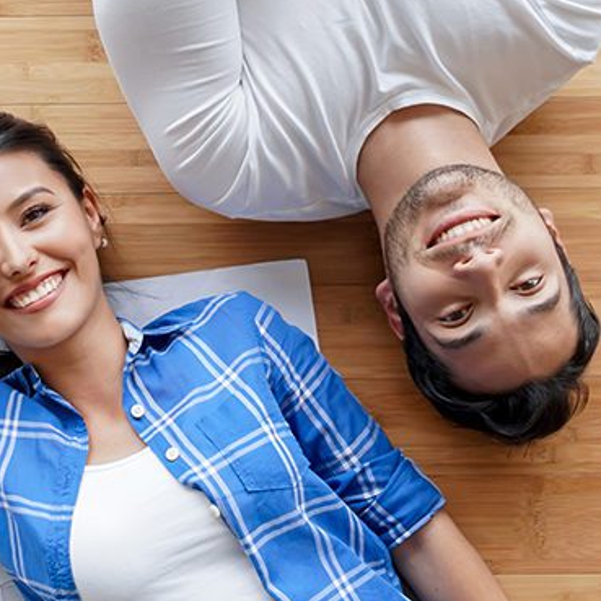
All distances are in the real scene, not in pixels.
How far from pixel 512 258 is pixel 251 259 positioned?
45 centimetres

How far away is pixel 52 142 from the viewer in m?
1.57

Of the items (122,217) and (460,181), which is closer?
(460,181)

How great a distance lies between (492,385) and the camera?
1.50 m

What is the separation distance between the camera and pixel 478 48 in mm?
1499

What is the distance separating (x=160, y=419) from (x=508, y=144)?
61 centimetres

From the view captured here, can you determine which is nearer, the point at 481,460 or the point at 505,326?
the point at 505,326

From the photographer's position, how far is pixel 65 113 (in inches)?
68.4

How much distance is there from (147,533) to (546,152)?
0.73m

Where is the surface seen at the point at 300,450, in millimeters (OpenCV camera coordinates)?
(0, 177, 1590)

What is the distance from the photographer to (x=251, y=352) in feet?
5.20

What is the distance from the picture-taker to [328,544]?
1556 millimetres

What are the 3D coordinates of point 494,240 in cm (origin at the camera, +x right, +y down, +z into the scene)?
(20, -6, 140)

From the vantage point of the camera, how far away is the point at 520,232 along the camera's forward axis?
1412 mm

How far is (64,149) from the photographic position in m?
1.73

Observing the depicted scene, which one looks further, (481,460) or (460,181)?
(481,460)

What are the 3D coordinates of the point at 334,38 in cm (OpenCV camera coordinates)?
(4, -30, 148)

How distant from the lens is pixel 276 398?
1602 mm

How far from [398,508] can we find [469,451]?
169mm

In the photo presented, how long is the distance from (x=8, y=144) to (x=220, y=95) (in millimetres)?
261

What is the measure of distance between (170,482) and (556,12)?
0.70 meters
